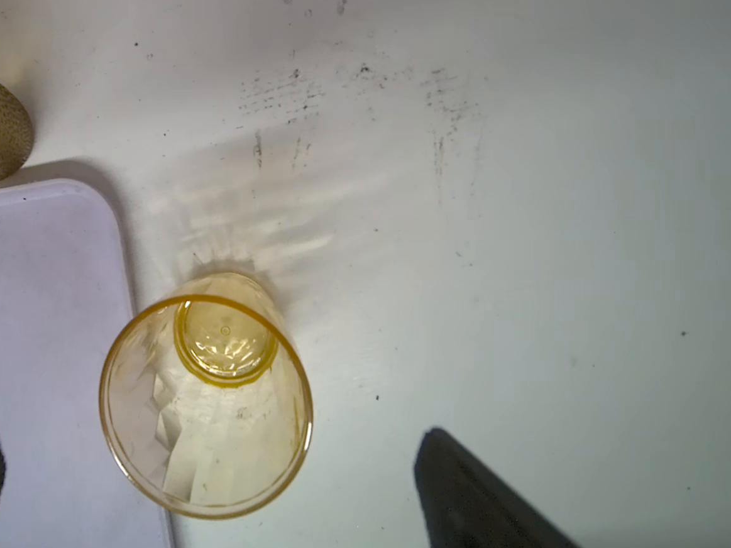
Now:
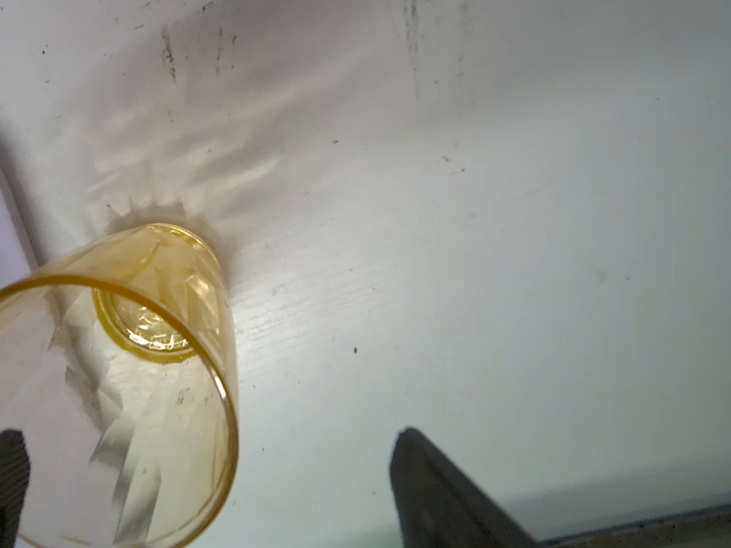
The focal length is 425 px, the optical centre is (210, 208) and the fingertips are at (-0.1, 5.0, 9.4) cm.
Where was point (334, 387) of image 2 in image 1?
[357, 427]
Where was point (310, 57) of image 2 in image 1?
[363, 167]
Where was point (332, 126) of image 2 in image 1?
[374, 218]
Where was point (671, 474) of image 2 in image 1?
[630, 541]
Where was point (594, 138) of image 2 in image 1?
[569, 255]
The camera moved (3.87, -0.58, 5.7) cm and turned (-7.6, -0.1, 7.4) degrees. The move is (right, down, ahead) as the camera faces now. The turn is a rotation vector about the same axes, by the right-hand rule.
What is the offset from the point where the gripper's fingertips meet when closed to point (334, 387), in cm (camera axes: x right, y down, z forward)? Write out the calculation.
In image 1: (357, 427)
Lens distortion: small, but non-square pixels can throw off triangulation
Estimated depth ≈ 19.8 cm
Right of the camera ≈ 5.7 cm
Down from the camera ≈ 7.8 cm
Offset = (right, down, depth) - fingertips = (5.7, 7.8, 19.8) - (-0.1, 5.0, 9.4) = (5.8, 2.8, 10.4) cm
Between the fingers? no
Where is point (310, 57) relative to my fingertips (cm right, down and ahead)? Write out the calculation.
In image 1: (363, 167)
Lens distortion: small
With the camera's turn undone = (363, 167) rotated by (7.6, 0.1, -7.4) degrees = (357, 89)
Disparity in x = 357 - 310 = 47 px
Pixels from centre = 357 - 210 = 147 px
Depth = (focal length · move right - pixels from centre · move ahead) / disparity = (425 · 3.87 - 147 · 5.7) / 47 = (1644.75 - 837.9) / 47 = 806.85 / 47 = 17.2 cm
Right of the camera ≈ 4.0 cm
Down from the camera ≈ -5.7 cm
Offset = (right, down, depth) - fingertips = (4.0, -5.7, 17.2) - (-0.1, 5.0, 9.4) = (4.1, -10.7, 7.8) cm
Between the fingers? no
